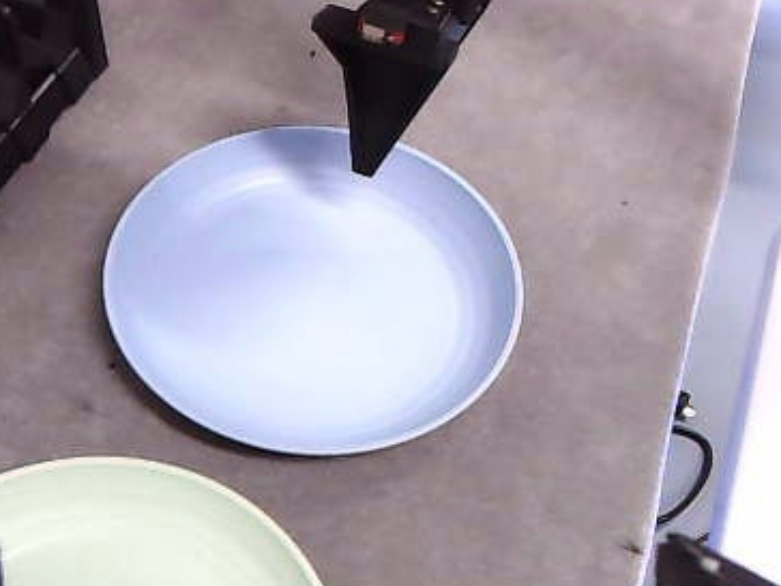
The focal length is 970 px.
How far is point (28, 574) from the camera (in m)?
0.396
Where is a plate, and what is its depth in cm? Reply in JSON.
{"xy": [312, 308], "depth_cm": 48.0}
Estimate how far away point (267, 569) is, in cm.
38.7
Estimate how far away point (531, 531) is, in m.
0.421
